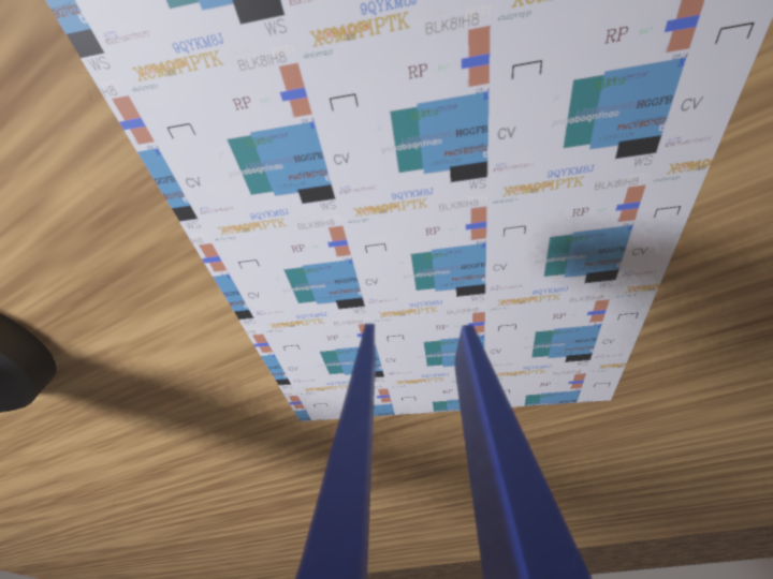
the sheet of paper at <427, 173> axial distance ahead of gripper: 7.3 cm
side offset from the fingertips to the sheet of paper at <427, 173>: right by 0.7 cm
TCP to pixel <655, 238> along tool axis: 7.2 cm
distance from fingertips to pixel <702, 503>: 42.7 cm
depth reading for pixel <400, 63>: 11.5 cm
